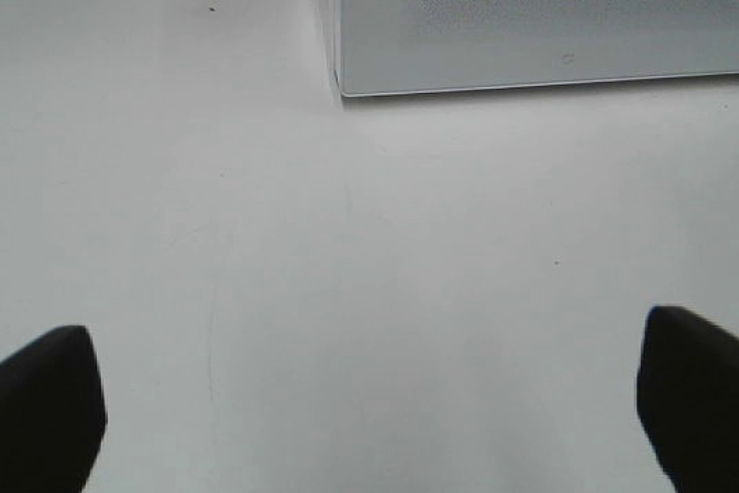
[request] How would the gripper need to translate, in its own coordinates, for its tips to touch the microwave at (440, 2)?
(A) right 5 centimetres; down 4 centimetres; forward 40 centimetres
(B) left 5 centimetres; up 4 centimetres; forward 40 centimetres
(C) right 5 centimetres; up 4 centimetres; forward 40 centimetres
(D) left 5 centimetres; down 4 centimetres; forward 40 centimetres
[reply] (C)
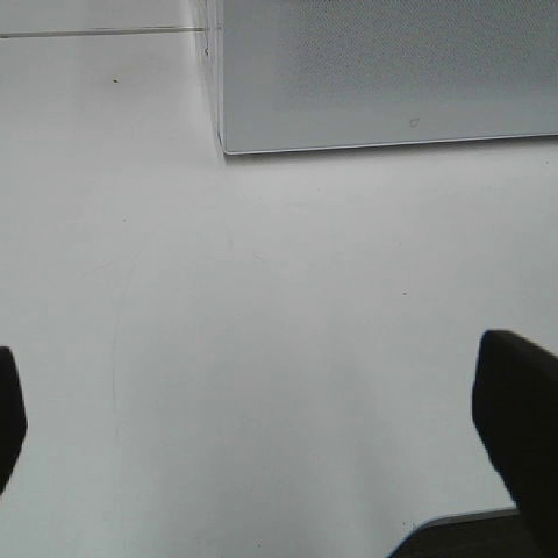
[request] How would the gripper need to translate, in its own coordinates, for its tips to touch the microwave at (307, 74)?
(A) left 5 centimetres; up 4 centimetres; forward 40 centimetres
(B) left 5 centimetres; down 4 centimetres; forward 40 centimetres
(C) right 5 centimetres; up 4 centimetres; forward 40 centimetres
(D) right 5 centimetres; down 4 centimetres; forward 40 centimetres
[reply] (C)
